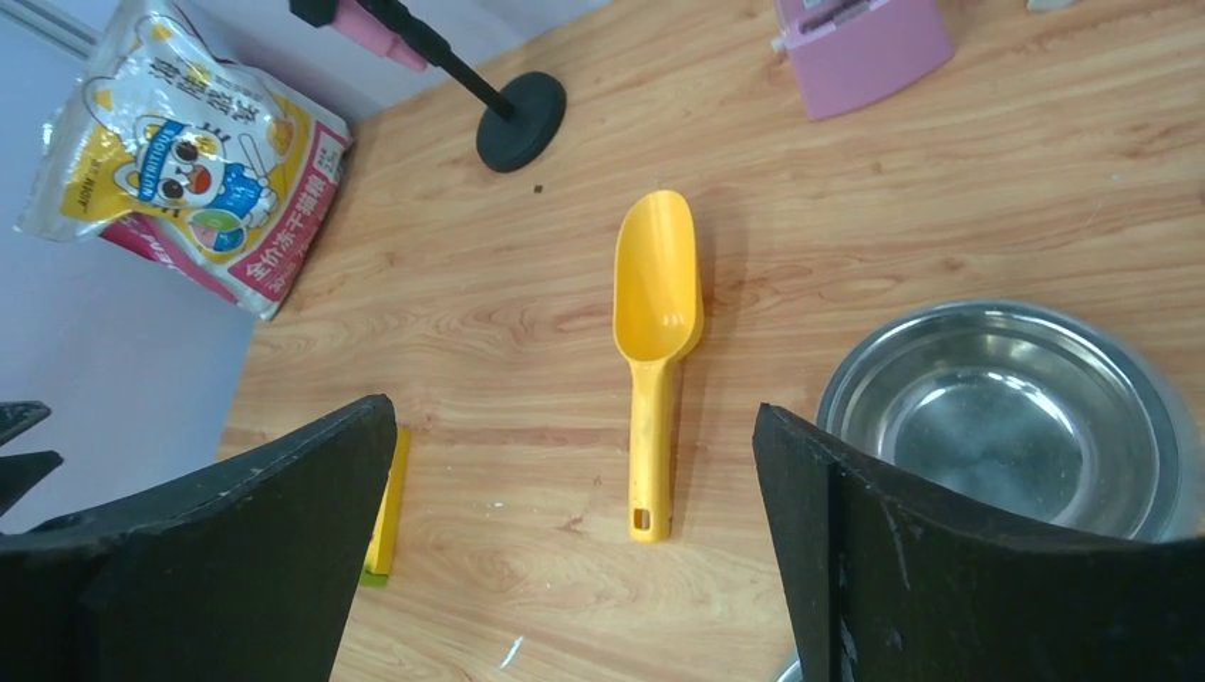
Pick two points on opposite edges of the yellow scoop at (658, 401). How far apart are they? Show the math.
Actual span ~ 22.8 cm
Endpoints: (658, 191), (658, 542)
Span in the image = 542 - 191 = 351 px
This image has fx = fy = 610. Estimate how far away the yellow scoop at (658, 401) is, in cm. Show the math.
Depth = focal length * actual span / span in the image = 610 * 22.8 / 351 = 39.6 cm
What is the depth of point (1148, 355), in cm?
27.9
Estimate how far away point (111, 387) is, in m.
0.752
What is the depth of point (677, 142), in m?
0.493
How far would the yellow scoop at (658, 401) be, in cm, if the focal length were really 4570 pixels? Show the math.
Depth = focal length * actual span / span in the image = 4570 * 22.8 / 351 = 296.9 cm
